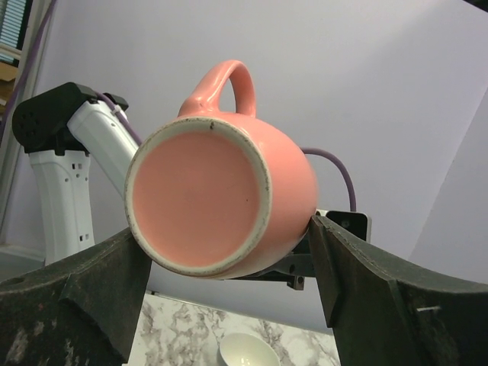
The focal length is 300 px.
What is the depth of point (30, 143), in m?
0.395
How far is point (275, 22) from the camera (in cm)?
67.9
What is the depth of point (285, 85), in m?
0.711
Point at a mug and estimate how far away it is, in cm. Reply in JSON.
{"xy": [221, 187], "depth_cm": 10.2}
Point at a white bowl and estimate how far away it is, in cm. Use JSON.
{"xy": [239, 348], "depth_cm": 57.3}
